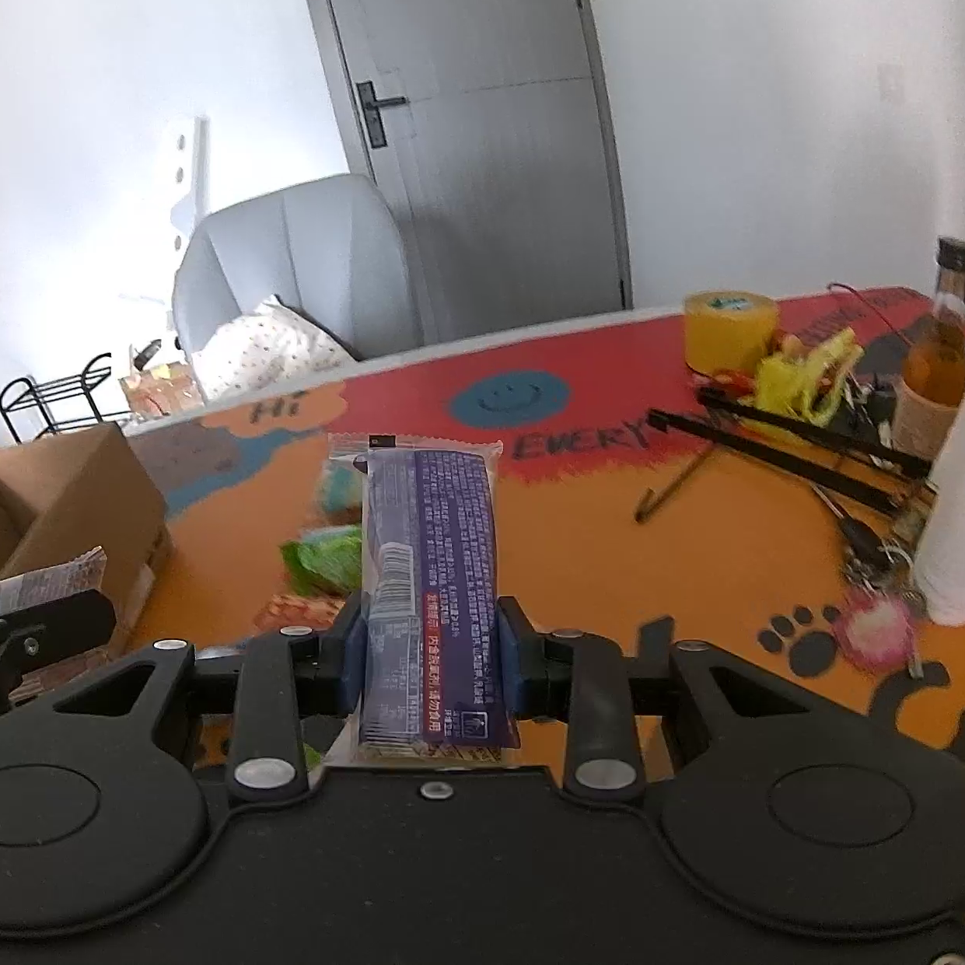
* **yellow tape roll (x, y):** x=732, y=328
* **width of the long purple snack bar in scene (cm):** 3.1
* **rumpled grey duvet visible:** no
